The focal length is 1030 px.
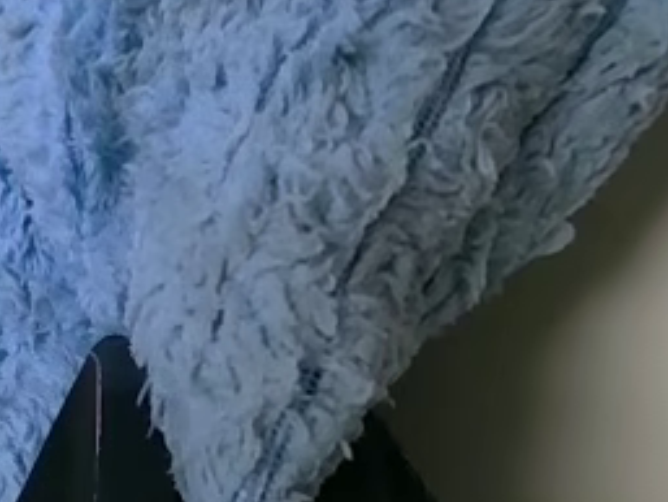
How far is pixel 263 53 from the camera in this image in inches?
4.04

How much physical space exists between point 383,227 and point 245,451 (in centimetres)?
2.5

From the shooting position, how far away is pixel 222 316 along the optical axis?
9.2 centimetres

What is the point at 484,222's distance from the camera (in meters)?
0.104

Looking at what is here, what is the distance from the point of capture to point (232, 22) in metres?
0.106

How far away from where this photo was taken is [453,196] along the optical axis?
100 mm

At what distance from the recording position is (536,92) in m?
0.104

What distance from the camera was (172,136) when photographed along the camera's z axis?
0.339 ft

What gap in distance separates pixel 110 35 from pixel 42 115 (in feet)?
0.038

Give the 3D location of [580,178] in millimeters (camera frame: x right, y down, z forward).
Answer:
(23, -7, 104)

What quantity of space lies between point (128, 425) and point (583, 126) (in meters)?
0.052

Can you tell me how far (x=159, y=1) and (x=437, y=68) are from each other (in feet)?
0.102

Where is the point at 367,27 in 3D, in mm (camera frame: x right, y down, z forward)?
(3, -21, 101)

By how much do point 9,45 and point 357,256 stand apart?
0.166 ft

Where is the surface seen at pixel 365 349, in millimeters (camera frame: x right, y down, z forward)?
(2, 9, 91)

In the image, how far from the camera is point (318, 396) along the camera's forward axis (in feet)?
0.286

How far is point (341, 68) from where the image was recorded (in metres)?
0.100

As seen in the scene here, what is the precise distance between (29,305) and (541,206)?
56 mm
